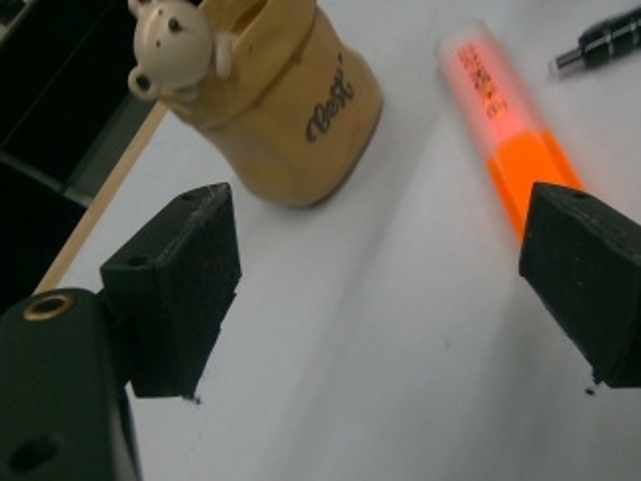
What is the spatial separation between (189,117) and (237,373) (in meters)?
0.11

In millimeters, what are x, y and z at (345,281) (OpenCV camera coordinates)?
(11, 17, 179)

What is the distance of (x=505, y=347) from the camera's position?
0.419 ft

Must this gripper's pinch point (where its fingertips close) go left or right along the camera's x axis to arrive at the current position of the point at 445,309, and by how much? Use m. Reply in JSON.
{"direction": "right", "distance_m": 0.029}

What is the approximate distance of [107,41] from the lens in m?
1.56

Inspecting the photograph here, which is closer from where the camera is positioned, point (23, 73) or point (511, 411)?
point (511, 411)

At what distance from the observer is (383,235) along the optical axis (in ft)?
0.58

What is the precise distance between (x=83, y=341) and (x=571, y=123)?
0.522ft

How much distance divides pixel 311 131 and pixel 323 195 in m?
0.03

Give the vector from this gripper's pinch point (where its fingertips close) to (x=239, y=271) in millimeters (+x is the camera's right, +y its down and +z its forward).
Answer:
(-35, 13, 9)

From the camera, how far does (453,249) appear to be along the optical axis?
0.15 meters

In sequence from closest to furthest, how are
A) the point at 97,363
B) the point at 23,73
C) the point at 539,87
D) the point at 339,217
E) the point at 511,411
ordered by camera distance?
the point at 97,363 → the point at 511,411 → the point at 539,87 → the point at 339,217 → the point at 23,73

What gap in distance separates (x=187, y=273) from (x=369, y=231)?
0.359 feet

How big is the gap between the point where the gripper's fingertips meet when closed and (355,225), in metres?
0.08

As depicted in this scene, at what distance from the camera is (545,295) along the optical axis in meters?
0.10

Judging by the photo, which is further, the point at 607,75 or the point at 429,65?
the point at 429,65

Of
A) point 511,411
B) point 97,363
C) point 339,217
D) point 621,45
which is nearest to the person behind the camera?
point 97,363

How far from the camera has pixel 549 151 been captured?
5.27 inches

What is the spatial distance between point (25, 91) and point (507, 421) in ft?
5.54

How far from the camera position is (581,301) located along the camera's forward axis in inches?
3.35

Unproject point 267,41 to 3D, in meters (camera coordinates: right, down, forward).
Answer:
(-0.019, -0.073, 0.161)

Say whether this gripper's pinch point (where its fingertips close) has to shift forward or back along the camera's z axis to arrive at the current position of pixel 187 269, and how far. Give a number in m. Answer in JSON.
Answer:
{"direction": "back", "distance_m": 0.021}

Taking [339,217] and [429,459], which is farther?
[339,217]

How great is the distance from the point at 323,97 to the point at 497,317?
11.1 cm

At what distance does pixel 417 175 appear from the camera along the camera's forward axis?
0.18 m

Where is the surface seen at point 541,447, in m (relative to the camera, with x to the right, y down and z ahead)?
(0.059, 0.055, 0.110)

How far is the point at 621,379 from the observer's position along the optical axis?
0.250 ft
